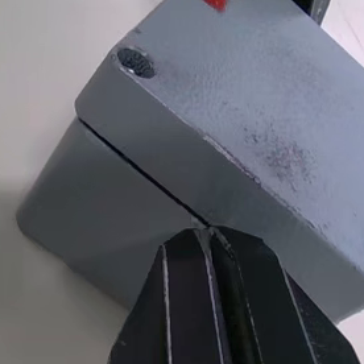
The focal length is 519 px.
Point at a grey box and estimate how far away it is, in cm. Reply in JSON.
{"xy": [94, 218], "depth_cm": 11.8}
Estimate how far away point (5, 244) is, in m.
0.127
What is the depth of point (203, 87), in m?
0.104
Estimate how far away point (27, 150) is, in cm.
14.4
